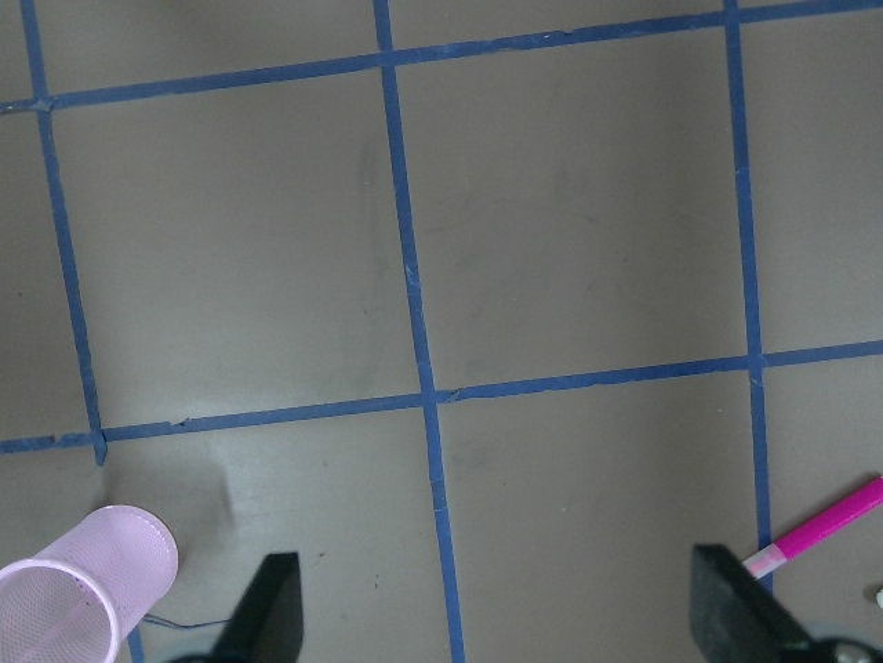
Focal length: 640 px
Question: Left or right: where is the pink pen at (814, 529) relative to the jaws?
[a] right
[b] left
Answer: a

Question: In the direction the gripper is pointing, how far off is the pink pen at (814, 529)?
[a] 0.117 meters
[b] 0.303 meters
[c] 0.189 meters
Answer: b

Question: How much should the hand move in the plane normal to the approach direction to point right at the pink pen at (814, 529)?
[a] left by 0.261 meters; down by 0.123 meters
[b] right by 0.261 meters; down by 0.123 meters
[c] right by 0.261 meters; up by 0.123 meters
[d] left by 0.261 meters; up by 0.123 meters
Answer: b

